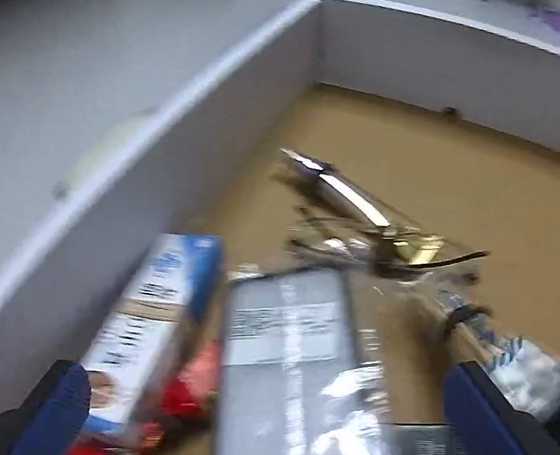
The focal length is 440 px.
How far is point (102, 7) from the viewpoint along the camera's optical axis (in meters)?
2.232

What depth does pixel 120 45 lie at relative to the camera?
1.835m

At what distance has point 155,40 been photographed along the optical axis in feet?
6.002

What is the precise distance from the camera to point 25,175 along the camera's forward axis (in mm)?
1262

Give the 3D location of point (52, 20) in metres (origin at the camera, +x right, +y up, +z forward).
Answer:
(-1.369, 1.276, 2.213)

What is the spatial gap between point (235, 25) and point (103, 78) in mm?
652

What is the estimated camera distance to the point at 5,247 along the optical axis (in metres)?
1.073

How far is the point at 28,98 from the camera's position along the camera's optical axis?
160.0 centimetres

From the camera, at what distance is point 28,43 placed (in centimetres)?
202.5

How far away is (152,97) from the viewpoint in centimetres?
150.9

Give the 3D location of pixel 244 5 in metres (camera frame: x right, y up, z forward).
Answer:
(-0.170, 1.127, 2.029)

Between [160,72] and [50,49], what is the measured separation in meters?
0.826
